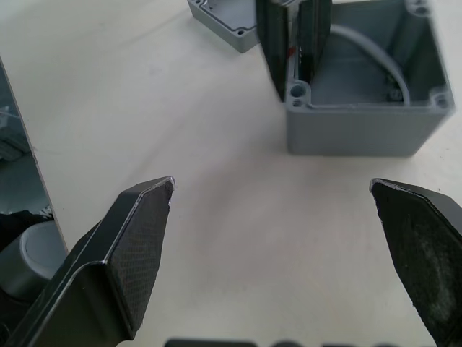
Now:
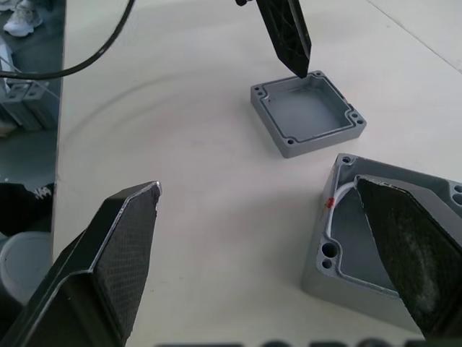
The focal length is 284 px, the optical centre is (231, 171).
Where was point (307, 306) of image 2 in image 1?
[301, 164]
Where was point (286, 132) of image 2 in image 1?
[234, 25]
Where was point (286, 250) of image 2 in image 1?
[267, 126]
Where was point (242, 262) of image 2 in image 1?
[229, 151]
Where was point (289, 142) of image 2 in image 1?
[239, 33]
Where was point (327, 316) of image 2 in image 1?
[322, 165]
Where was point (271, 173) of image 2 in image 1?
[232, 70]
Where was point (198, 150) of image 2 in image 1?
[157, 76]
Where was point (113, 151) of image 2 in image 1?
[77, 109]
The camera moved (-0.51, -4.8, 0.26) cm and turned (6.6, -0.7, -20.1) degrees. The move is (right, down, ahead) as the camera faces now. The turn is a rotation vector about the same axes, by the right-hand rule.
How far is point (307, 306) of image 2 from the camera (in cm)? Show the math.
In image 1: (301, 164)
Lens distortion: small
Corrected for the turn = (301, 164) rotated by (-6.6, 0.7, 20.1) degrees = (298, 222)
Disparity in y = 222 - 306 = -84 px
Pixels from centre = 222 - 171 = 51 px
Depth = (focal length × move down - pixels from centre × move ahead) / disparity = (284 × (-4.8) - 51 × 0.26) / (-84) = (-1363.2 - 13.26) / (-84) = -1376.46 / (-84) = 16.4 cm
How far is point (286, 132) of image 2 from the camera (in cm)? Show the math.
In image 1: (234, 25)
Lens distortion: small
Corrected for the turn = (234, 25) rotated by (-6.6, 0.7, 20.1) degrees = (279, 73)
Disparity in y = 73 - 132 = -59 px
Pixels from centre = 73 - 171 = -98 px
Depth = (focal length × move down - pixels from centre × move ahead) / disparity = (284 × (-4.8) - (-98) × 0.26) / (-59) = (-1363.2 - (-25.48)) / (-59) = -1337.72 / (-59) = 22.7 cm
